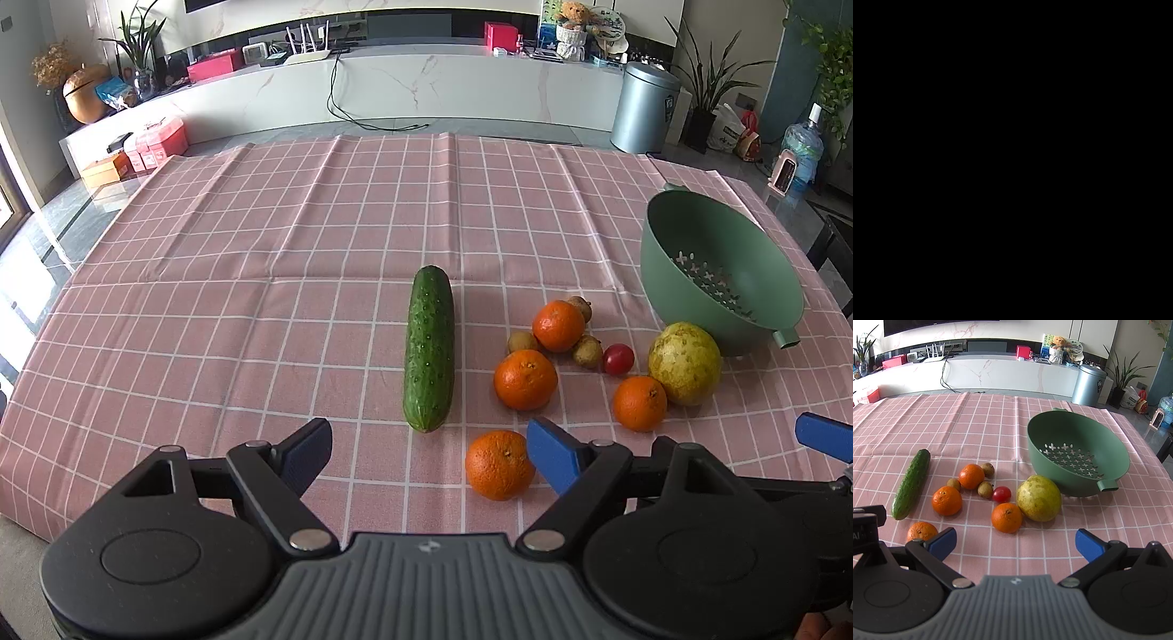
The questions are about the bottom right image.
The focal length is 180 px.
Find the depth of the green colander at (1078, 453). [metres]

0.402 m.

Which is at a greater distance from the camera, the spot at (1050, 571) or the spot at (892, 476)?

The spot at (892, 476).

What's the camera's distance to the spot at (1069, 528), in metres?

0.277 m.

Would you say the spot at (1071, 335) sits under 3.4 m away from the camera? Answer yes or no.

Yes.

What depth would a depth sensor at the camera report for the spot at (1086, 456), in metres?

0.394 m.

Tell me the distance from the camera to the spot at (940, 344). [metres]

1.401 m.

